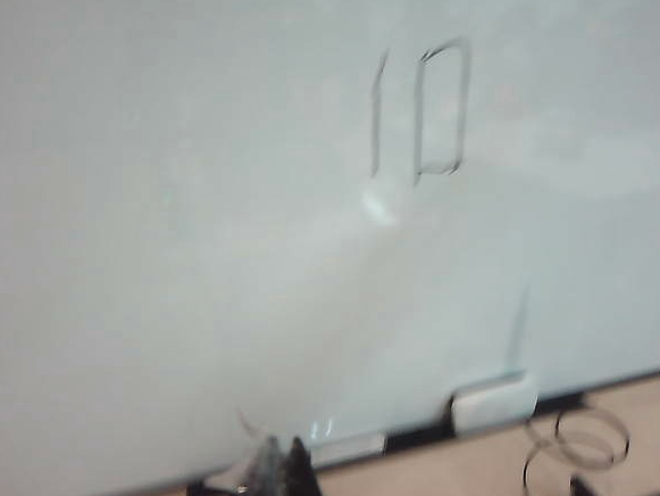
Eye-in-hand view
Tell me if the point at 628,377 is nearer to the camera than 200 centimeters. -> yes
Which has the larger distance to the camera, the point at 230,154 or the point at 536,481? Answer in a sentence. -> Checking the point at 230,154 against the point at 536,481, the farther from the camera turns out to be the point at 536,481.
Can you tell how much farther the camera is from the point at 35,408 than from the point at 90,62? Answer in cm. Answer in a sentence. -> Measured from the camera, the point at 35,408 sits behind the point at 90,62 by 11.9 centimeters.
